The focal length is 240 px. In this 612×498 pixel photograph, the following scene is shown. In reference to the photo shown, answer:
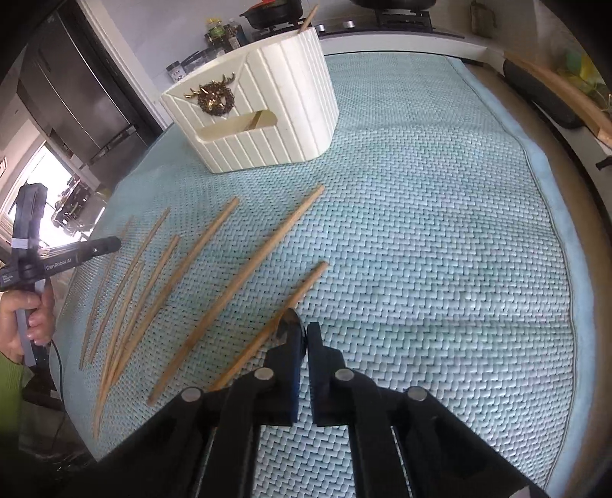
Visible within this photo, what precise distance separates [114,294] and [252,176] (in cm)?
22.5

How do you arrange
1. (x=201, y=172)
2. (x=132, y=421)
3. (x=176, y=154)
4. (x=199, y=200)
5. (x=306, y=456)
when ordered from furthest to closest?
1. (x=176, y=154)
2. (x=201, y=172)
3. (x=199, y=200)
4. (x=132, y=421)
5. (x=306, y=456)

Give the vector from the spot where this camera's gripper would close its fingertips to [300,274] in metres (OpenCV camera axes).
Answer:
(-0.003, -0.030, 0.036)

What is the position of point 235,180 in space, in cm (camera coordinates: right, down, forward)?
(-7.5, -9.4, 24.4)

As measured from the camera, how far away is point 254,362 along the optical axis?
0.144 metres

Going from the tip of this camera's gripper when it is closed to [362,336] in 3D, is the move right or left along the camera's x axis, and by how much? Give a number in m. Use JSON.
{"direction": "right", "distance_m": 0.035}

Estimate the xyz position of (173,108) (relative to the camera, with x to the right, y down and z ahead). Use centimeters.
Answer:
(-13.2, -15.9, 17.3)

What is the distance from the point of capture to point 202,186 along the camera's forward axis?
0.877 ft

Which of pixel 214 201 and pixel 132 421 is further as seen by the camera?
pixel 214 201

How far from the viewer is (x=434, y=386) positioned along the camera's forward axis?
0.105 meters

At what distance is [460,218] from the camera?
148 mm

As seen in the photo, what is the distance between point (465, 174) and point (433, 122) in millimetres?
94

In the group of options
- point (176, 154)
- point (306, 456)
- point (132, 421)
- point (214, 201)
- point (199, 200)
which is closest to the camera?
point (306, 456)

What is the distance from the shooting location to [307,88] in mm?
159

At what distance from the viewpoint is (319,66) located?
0.566 feet

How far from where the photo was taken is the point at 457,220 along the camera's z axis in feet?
0.488

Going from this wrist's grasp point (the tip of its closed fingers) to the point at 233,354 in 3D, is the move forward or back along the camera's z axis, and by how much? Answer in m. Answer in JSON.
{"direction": "forward", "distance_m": 0.021}

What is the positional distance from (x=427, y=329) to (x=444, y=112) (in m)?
0.273

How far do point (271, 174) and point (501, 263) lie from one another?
0.226 meters

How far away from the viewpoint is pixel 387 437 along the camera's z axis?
48 mm

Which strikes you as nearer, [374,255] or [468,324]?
[468,324]

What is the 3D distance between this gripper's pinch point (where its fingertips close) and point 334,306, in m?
0.028

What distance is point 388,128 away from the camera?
0.215 m

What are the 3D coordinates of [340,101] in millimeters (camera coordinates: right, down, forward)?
(54, -234, 276)

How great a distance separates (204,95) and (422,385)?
27.5 cm

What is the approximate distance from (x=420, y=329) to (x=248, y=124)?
0.717 feet

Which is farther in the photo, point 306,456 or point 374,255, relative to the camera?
point 374,255
